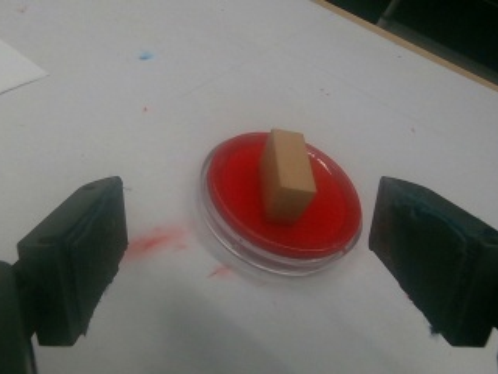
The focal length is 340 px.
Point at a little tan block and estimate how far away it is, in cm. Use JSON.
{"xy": [288, 176], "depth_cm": 13.2}
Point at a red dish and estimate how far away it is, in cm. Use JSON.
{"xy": [235, 194], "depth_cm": 15.1}
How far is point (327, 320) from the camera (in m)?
0.139
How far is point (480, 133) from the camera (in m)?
0.283
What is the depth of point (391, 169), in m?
0.219
